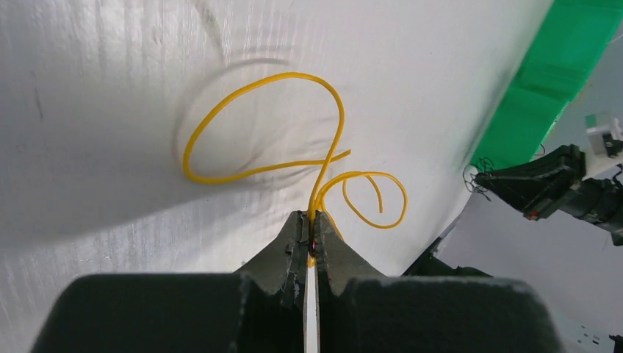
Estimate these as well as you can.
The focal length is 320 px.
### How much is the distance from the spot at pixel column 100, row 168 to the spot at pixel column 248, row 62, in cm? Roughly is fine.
6 cm.

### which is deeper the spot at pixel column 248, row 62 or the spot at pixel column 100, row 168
The spot at pixel column 248, row 62.

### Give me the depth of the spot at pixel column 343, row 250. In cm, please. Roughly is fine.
9 cm.

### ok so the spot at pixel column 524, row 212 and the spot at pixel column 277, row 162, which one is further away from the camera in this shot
The spot at pixel column 524, row 212.

